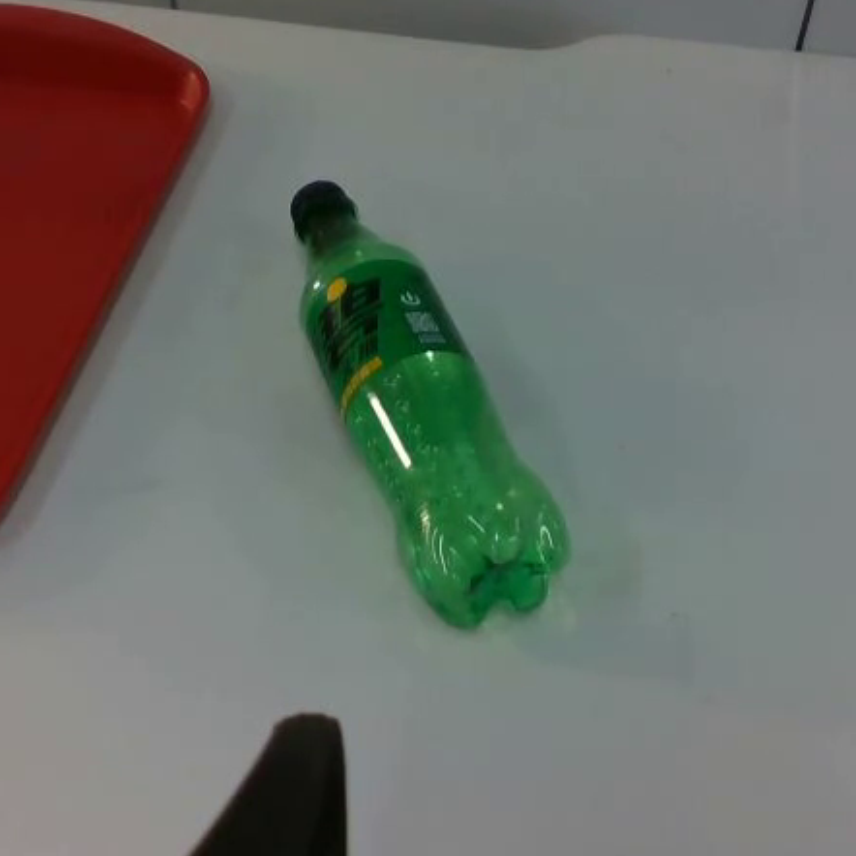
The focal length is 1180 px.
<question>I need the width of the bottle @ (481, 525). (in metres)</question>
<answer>I'd say 0.057 m.</answer>
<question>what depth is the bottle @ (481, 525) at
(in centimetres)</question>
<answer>Looks like 43.7 cm.</answer>
